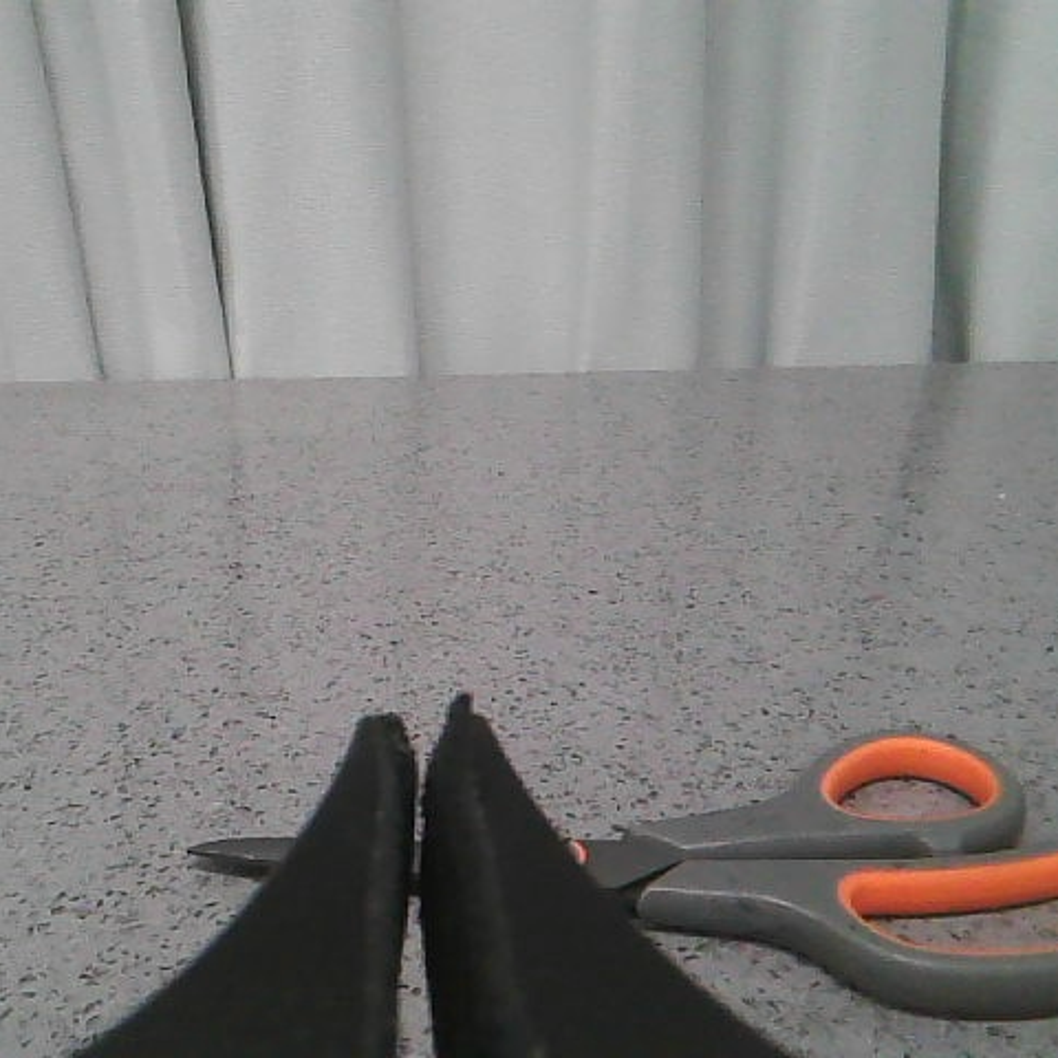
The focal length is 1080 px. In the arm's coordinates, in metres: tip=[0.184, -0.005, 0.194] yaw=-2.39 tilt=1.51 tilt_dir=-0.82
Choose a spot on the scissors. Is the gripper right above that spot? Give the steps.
Scissors: at (862, 847)
Where the gripper would land: below the picture
Offset right in the picture ≈ 0.097 m
Offset up in the picture ≈ 0.090 m
Picture right, in the arm's axes = (cos(yaw), sin(yaw)) = (cos(-2.39), sin(-2.39)) = (-0.731, -0.683)
Picture up, in the arm's axes = (-sin(yaw), cos(yaw)) = (0.683, -0.731)
Move = offset right * picture right + offset up * picture up = 0.097 * (-0.731, -0.683) + 0.090 * (0.683, -0.731) = (-0.009, -0.132) m
New position = tip + move = (0.184, -0.005) + (-0.009, -0.132) = (0.175, -0.137) m
Distance to move = sqrt((-0.009)^2 + (-0.132)^2) = 0.132 m
Lined up (within 0.02 m)? 0.132 >= 0.02, so no
